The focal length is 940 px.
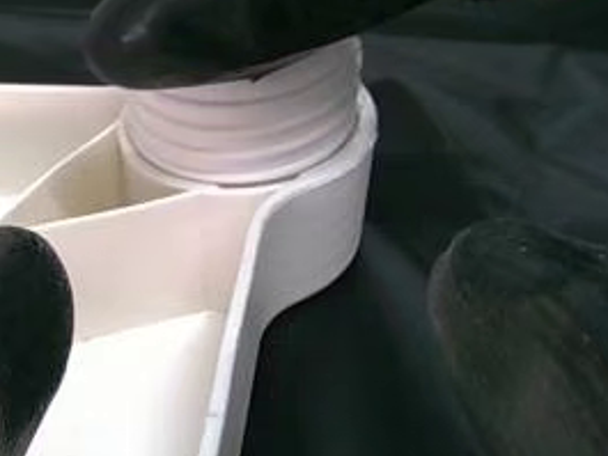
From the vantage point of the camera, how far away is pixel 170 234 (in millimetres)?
187

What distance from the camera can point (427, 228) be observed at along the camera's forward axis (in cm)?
23.9

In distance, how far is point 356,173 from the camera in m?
0.203

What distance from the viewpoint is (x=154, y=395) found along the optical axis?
17.9 cm

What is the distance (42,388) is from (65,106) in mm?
131

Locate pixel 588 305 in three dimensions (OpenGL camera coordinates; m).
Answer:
(0.022, -0.006, -0.079)

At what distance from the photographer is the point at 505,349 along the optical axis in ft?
0.284

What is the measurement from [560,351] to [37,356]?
0.045m

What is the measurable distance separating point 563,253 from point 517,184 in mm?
165

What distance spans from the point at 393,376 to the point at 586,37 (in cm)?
15.3

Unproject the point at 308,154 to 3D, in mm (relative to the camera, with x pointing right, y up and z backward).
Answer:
(0, 15, -193)

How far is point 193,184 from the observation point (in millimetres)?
191

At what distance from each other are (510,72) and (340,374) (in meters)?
0.129

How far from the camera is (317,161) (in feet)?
0.641

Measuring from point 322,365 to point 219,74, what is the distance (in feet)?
0.236

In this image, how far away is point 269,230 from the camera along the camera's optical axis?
192 millimetres

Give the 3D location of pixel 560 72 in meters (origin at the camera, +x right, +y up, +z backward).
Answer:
(0.074, 0.046, -0.290)

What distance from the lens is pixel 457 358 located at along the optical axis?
100mm
